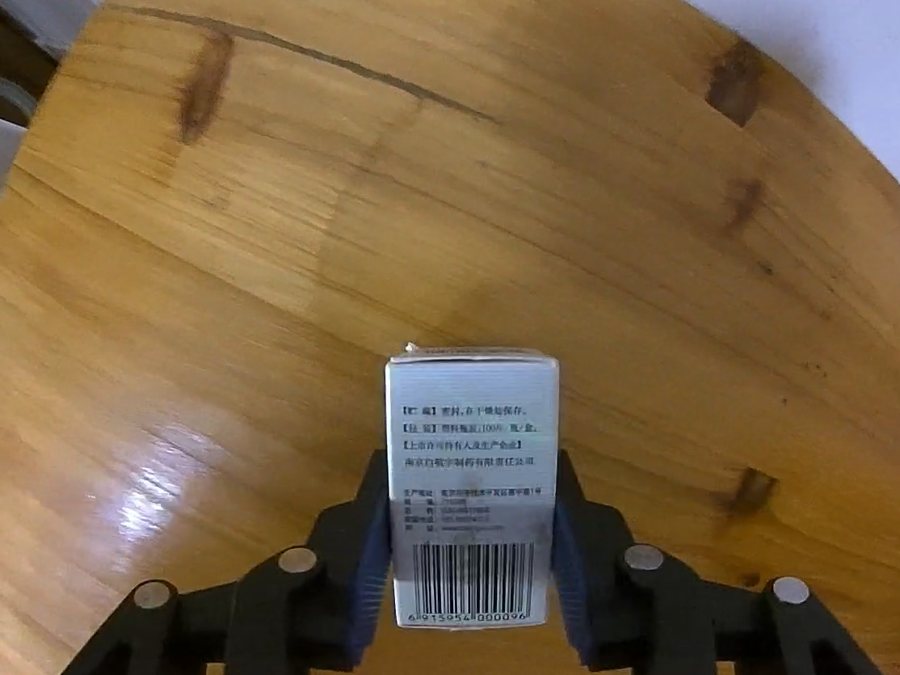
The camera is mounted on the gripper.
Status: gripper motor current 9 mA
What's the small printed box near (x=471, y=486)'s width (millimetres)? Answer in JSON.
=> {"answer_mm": 34}
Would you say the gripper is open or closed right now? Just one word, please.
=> Closed
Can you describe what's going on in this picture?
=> A small white box with Chinese text and a barcode sits between the dark fingers of a gripper. Beneath it is a glossy wooden surface with visible grain, knots and a dark crack, and a bright reflection shines on the left. Pale areas show past the curved edge of the wood at the upper right.
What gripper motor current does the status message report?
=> The reported gripper motor current is 9 mA.
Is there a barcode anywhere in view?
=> Yes, there is.
